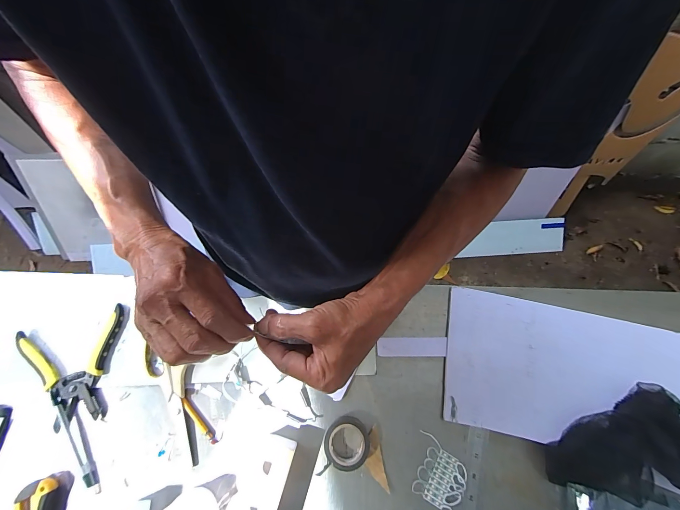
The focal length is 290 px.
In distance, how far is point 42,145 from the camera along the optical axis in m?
1.063

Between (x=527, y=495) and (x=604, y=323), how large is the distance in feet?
0.931

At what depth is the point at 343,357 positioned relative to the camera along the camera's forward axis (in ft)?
0.827

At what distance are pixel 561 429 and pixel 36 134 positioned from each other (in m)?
1.663

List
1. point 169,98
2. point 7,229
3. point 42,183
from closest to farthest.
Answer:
1. point 169,98
2. point 42,183
3. point 7,229

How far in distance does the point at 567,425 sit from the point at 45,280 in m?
0.821

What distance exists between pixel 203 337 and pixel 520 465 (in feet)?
1.505

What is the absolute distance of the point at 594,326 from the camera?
46.3cm

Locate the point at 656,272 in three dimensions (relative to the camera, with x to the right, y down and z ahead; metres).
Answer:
(1.437, 0.078, 1.326)

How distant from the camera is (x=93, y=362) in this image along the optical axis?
0.421 meters

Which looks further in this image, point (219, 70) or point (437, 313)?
point (437, 313)

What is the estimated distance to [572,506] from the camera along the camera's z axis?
1.239ft

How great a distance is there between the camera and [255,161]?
0.694 feet

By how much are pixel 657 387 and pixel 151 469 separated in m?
0.703

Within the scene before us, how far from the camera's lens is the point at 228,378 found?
417 mm

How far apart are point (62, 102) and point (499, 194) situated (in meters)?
0.448

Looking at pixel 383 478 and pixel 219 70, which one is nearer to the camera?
pixel 219 70

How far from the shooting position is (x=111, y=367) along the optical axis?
16.89 inches

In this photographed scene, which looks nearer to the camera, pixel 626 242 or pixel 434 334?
pixel 434 334

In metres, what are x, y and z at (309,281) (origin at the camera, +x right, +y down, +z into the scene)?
(-0.034, 0.030, 0.326)

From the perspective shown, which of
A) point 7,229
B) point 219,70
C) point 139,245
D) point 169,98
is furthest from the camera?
point 7,229

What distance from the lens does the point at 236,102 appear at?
0.579 feet

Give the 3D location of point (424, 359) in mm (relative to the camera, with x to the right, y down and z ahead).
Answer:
(131, 163, 453)
